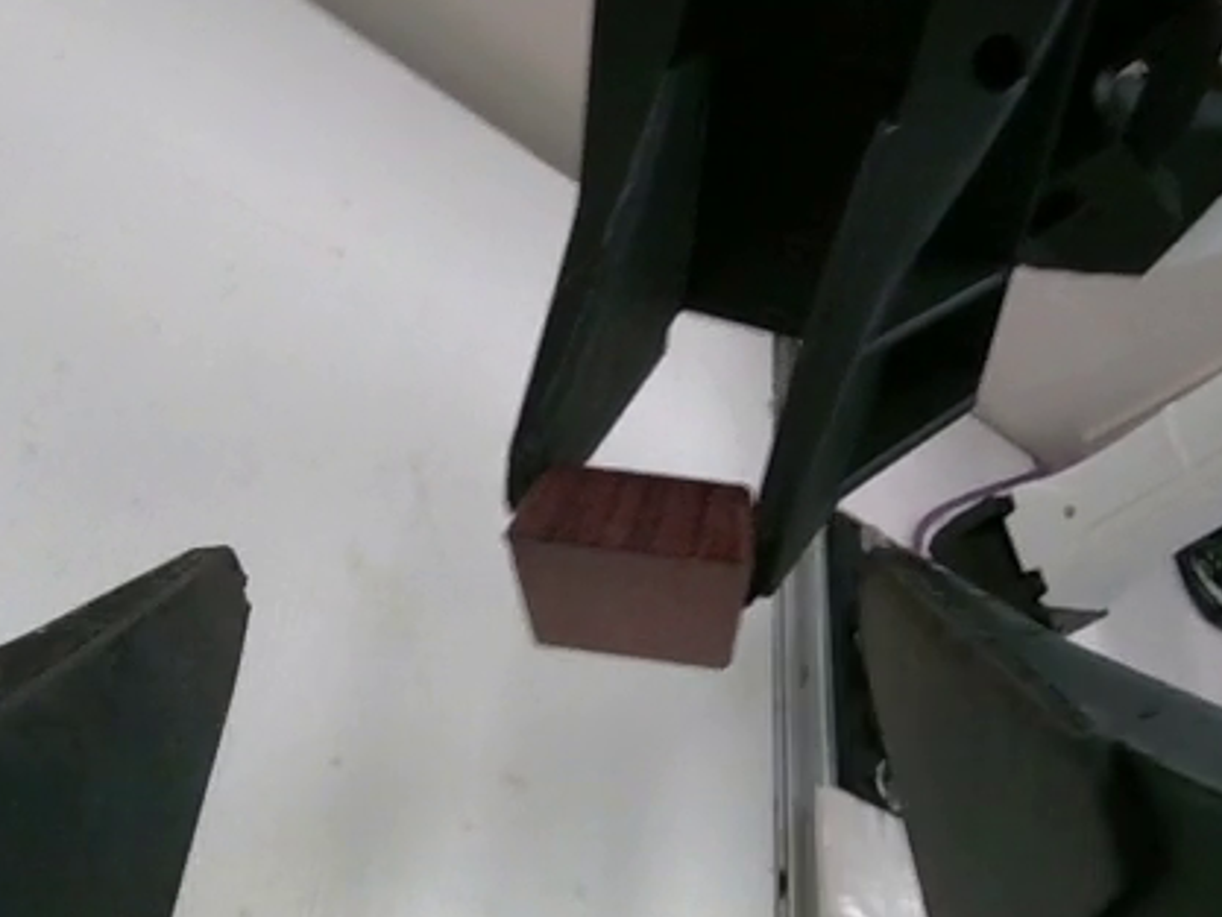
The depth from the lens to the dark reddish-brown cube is 13.8 centimetres.
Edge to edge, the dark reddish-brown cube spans 2.8 centimetres.
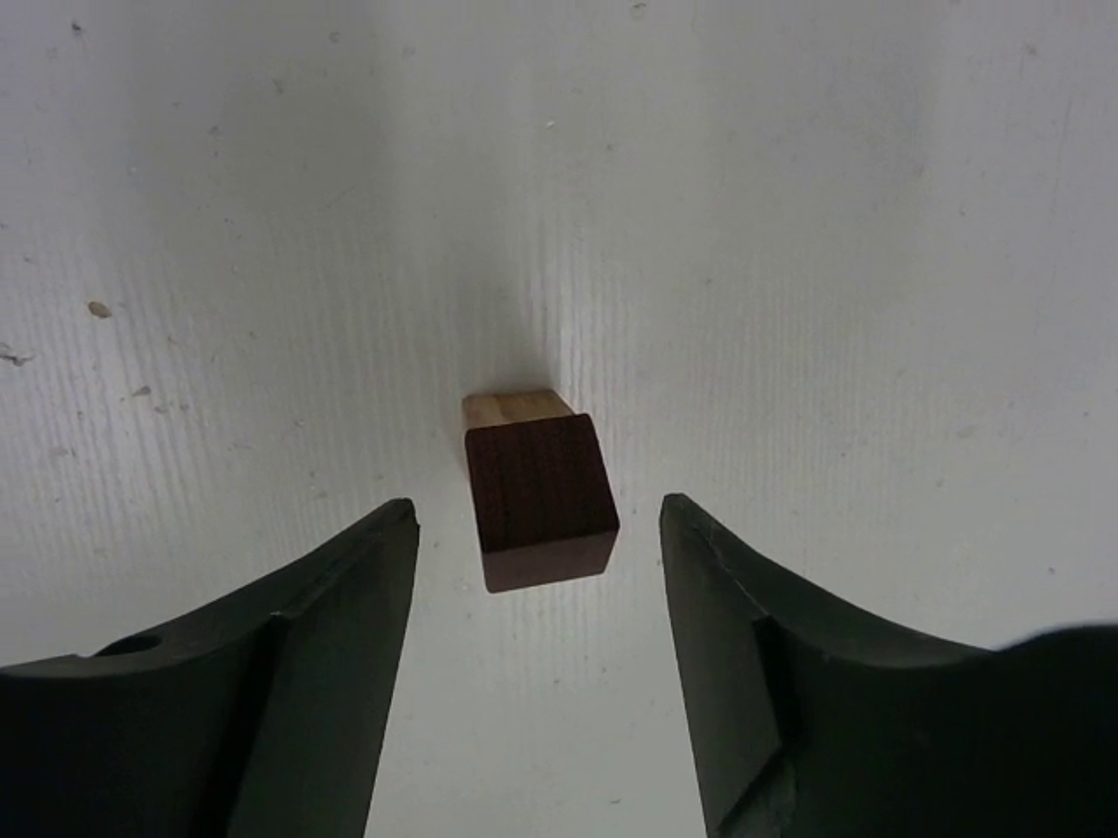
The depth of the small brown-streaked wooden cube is 15.8 centimetres.
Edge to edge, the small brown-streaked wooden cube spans 3.1 centimetres.
